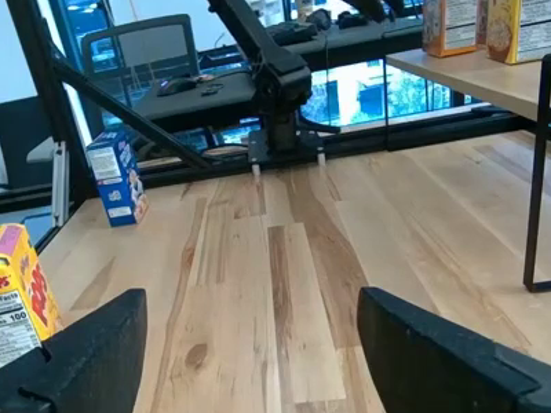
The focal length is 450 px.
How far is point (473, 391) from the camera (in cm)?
6.5
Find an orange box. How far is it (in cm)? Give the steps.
Pixel: (449, 10)
Opposite edges: (424, 18), (477, 18)
Size in pixels = 477 - 424 = 53 px
Actual size ≈ 6.0 cm
Distance = focal length * actual size / size in pixels = 450 * 6.0 / 53 = 50.9 cm
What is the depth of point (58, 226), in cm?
70.8
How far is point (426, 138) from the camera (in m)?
0.713
